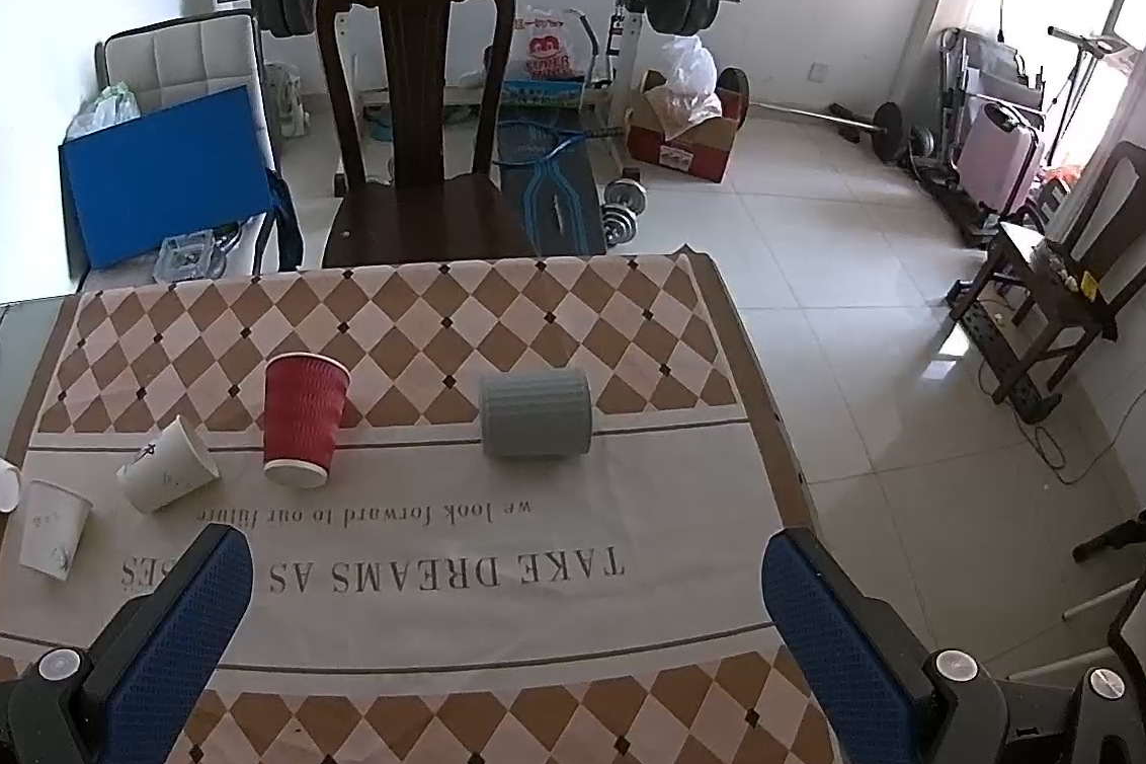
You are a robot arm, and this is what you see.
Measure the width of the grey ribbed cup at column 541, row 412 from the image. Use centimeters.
about 10.1 centimeters
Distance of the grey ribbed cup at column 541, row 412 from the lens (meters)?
about 0.570 meters
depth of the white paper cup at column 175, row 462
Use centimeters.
about 53.0 centimeters
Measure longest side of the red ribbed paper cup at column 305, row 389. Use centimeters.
about 13.0 centimeters
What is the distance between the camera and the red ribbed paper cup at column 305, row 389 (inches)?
about 22.7 inches
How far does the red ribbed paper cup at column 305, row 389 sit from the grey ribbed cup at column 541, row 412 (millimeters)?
about 225 millimeters
